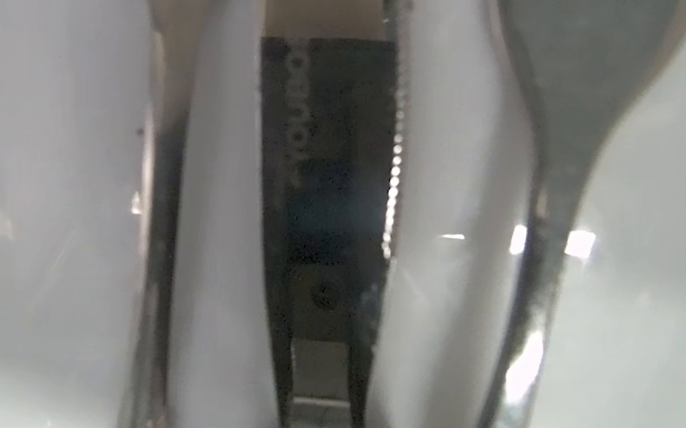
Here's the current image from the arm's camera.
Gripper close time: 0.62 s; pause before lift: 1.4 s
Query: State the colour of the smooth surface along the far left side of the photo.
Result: The smooth surface along the far left is pale grey.
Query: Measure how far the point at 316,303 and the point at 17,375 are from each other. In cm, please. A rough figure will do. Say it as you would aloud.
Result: Five centimetres.
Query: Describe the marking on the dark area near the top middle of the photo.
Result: Faint pale capital letters
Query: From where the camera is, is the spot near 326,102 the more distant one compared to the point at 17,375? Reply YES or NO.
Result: NO.
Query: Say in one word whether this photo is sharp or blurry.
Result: Blurry
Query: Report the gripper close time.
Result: The gripper close time is 0.62 s.
